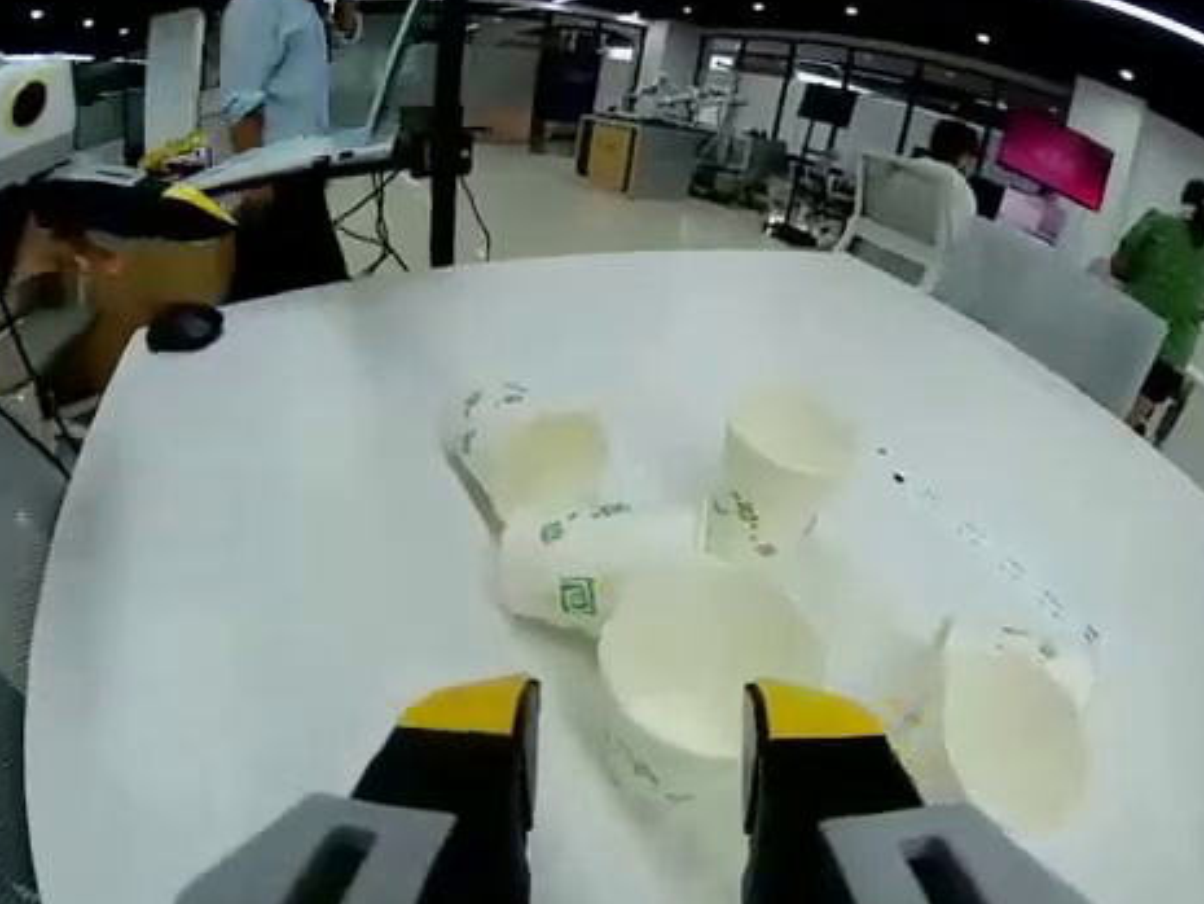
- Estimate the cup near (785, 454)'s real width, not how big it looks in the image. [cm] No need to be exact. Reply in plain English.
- Close to 6 centimeters.
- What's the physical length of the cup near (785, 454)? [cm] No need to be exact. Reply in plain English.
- Best guess, 9 centimeters.
